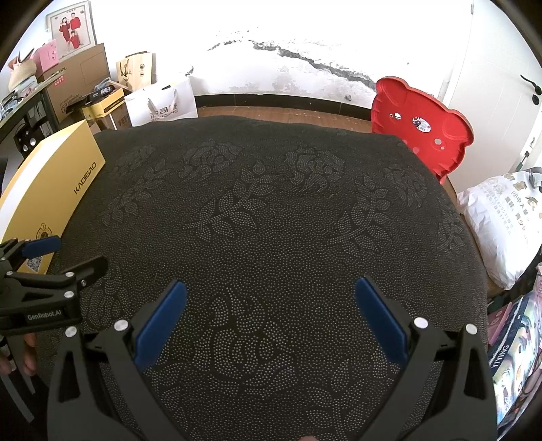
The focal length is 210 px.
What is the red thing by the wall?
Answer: A red chair back
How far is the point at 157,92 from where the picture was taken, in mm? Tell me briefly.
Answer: Looks like 899 mm.
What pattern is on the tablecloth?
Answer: It has flowers and leaves made of small pale dots.
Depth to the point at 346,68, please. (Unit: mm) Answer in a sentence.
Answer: I'd say 1083 mm.
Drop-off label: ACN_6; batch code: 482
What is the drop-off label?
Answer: The drop-off label is ACN_6.
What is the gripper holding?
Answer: The gripper isn't holding anything.
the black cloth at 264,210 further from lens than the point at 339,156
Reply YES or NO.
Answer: NO
